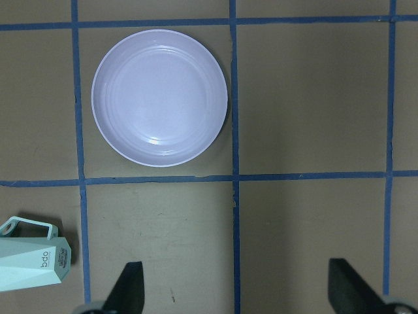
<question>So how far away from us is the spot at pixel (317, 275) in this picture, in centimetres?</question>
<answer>49 centimetres.</answer>
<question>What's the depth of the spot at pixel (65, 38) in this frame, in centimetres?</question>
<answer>Around 46 centimetres.</answer>
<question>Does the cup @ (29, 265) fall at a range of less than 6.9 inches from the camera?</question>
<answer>no</answer>
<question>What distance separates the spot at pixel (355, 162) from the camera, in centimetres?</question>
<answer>Roughly 48 centimetres.</answer>
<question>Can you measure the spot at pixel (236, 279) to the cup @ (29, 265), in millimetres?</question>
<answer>About 305 millimetres.</answer>
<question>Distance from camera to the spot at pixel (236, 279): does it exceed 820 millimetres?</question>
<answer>no</answer>
